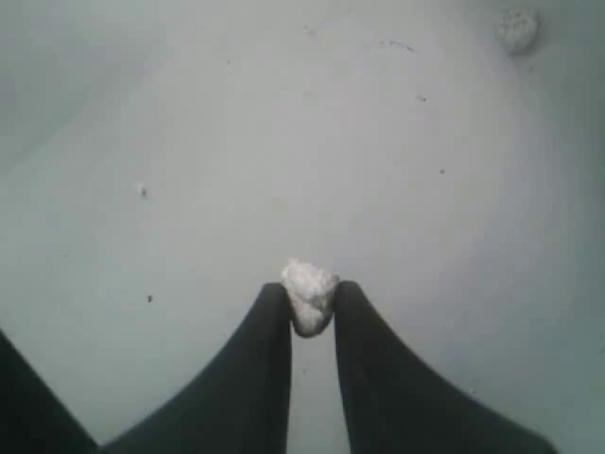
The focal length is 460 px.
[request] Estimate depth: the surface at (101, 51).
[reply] 224 millimetres
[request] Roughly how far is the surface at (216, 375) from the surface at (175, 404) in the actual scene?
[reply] 10 millimetres
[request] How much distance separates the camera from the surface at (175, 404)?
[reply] 69 millimetres
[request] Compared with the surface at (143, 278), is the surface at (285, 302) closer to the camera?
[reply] yep
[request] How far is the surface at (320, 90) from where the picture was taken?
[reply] 217 millimetres
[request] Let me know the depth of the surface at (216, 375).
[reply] 79 millimetres
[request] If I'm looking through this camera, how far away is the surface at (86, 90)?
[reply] 226 millimetres
